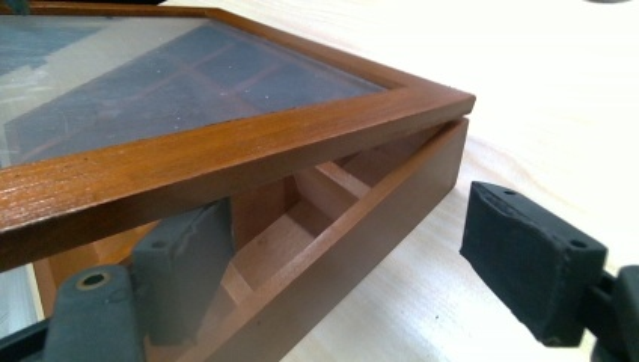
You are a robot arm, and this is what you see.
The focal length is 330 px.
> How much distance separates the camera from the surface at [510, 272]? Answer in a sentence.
The depth is 7.7 centimeters.
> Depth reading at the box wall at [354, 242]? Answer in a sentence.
The box wall at [354, 242] sits about 14.2 centimeters away.
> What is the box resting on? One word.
Table
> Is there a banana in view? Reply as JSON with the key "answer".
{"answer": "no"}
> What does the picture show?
A brown wooden case with inner compartments and a slightly raised, clear-paned lid sits on a pale wood-grain surface, with dark gripper fingers in the foreground.
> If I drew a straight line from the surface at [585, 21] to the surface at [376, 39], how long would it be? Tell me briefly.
approx 18.1 centimeters
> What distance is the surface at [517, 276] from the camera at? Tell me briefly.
Somewhere near 7.5 centimeters.
